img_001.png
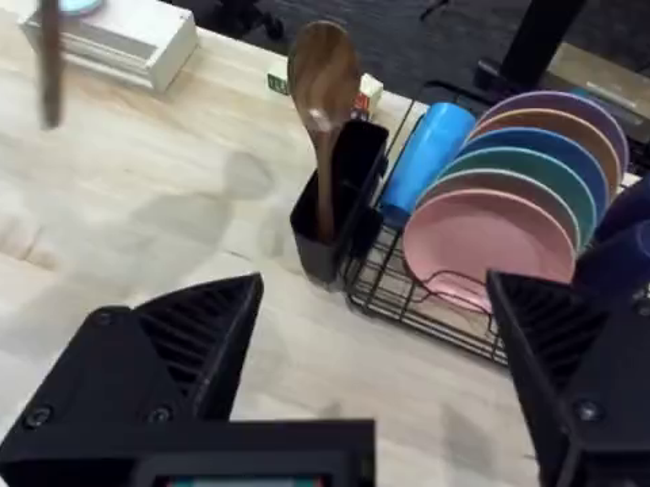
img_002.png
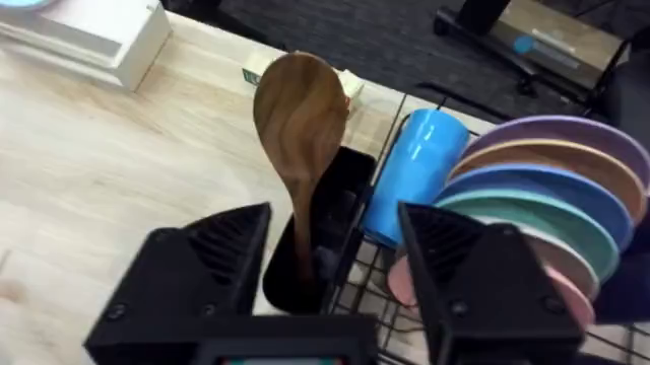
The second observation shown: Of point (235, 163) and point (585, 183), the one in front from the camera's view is point (585, 183).
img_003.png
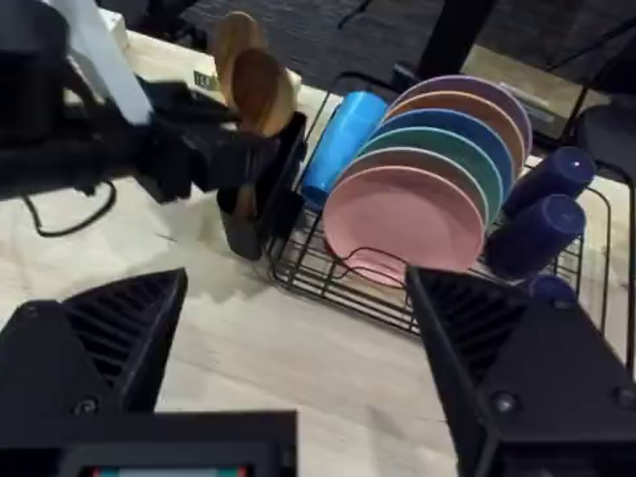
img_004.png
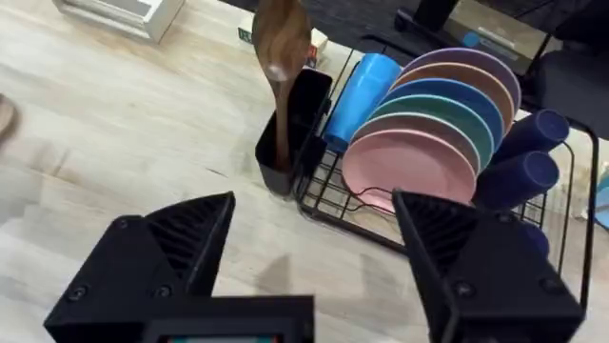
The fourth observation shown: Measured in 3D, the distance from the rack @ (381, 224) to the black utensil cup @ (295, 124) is 20.1 cm.
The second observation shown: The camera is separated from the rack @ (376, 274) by 43.5 cm.
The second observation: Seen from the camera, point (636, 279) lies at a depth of 35.5 cm.
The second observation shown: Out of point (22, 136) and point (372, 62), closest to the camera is point (22, 136).
